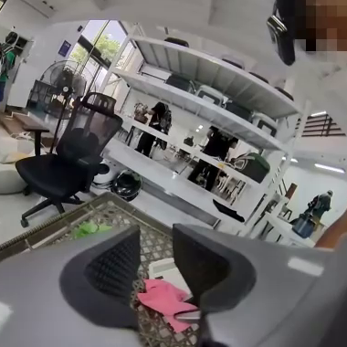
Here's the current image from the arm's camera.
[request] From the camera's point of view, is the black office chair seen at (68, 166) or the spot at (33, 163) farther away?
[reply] The black office chair seen at (68, 166) is farther.
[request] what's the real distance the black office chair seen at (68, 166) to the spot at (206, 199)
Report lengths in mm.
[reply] ~1365 mm
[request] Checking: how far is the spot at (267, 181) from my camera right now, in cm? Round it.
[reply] About 146 cm from the camera.
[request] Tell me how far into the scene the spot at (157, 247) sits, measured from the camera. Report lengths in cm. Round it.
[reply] Around 52 cm.
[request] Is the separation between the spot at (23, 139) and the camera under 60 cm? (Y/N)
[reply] N
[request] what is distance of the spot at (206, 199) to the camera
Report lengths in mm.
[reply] Its depth is about 1471 mm.
